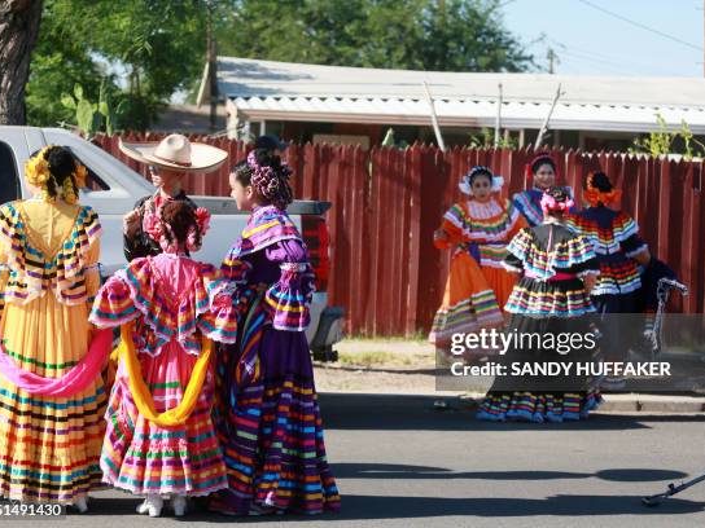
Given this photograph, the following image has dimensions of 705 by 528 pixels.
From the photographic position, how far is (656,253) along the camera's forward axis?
16.2 m

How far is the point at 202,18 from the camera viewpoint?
3079 centimetres

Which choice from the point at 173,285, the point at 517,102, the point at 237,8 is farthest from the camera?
the point at 237,8

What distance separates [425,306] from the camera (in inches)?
623

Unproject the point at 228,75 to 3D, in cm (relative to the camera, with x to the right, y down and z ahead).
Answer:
(-259, -395, 3021)

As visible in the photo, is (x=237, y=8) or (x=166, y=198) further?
(x=237, y=8)

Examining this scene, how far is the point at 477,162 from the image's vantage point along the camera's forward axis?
1579 centimetres

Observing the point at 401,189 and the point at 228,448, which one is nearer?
the point at 228,448

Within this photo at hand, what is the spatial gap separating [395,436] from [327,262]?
1404 millimetres

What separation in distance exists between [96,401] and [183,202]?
1.14 meters

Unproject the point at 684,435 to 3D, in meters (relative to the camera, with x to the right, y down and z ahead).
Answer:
(2.57, 1.33, 11.14)

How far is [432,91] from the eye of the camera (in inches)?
1153

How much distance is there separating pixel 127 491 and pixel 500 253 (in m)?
6.41

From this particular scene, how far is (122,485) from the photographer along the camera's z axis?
23.6 feet

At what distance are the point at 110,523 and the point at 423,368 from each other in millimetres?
7061

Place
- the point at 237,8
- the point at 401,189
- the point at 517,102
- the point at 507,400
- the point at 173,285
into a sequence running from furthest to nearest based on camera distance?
the point at 237,8, the point at 517,102, the point at 401,189, the point at 507,400, the point at 173,285

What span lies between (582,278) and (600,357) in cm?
102

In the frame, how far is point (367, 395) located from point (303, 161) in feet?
12.7

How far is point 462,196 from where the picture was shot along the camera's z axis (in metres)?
15.7

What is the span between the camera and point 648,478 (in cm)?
920

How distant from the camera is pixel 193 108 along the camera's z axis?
55.1 m

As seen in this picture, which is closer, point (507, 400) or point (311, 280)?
point (311, 280)

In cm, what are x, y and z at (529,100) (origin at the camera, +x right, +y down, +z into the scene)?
(355, -329, 2891)
